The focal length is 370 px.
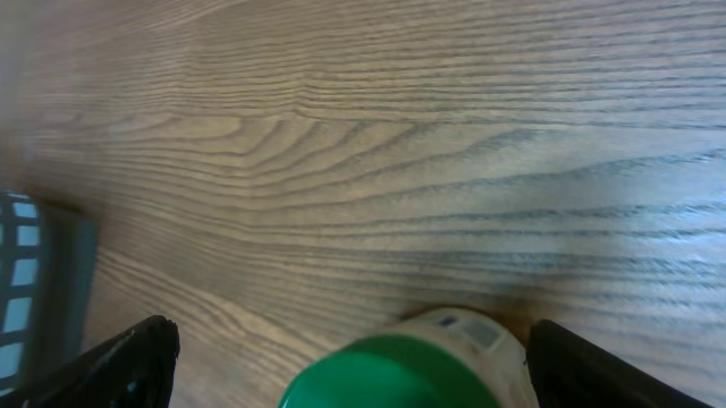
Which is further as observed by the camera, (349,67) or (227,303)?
(227,303)

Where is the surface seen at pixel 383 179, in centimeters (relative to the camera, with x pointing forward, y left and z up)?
(19.1, -1.3, 1.2)

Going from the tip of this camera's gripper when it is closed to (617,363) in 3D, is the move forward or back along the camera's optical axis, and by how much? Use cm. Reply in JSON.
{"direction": "back", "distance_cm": 2.6}

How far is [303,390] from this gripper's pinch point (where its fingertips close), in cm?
2.3

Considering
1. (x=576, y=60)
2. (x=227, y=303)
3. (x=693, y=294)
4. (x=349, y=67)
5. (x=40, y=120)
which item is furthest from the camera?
(x=40, y=120)

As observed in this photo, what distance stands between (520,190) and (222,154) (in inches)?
7.78

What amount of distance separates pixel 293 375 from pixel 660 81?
0.22 meters

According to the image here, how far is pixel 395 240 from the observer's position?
18.4cm

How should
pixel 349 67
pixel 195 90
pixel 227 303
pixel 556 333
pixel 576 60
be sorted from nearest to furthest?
pixel 556 333 → pixel 576 60 → pixel 349 67 → pixel 227 303 → pixel 195 90

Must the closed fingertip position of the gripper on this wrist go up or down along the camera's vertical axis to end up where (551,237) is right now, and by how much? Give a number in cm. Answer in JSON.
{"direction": "up", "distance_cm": 2.1}

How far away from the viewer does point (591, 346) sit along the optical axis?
7.5 cm

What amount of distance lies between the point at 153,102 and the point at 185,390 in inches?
9.18

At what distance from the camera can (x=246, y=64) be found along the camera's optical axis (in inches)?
10.16

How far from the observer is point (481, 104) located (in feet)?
0.56

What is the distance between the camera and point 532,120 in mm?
157

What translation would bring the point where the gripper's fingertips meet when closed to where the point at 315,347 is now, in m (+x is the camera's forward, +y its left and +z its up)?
(0.107, 0.024, -0.045)

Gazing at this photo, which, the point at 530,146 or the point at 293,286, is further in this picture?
the point at 293,286

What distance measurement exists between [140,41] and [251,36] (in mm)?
157

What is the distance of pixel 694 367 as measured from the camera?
122mm

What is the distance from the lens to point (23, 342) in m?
0.29

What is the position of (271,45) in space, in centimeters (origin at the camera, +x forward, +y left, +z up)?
(24.7, 5.9, 10.5)

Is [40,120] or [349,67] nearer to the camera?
[349,67]

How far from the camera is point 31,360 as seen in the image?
301 millimetres

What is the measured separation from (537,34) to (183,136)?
252 mm

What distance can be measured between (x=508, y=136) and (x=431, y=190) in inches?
1.65

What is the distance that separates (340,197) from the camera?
204 mm

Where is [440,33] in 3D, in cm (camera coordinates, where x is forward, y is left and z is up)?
(18.4, -4.1, 8.5)
